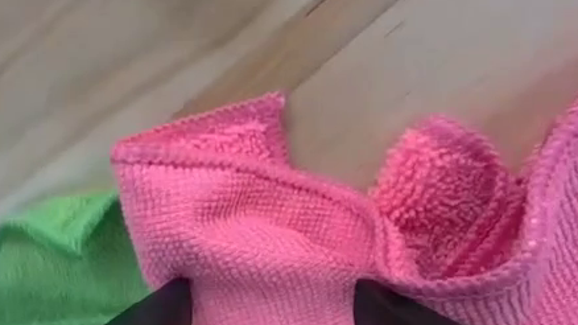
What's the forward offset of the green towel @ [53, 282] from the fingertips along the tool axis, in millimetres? 22
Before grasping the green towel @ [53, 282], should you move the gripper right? no
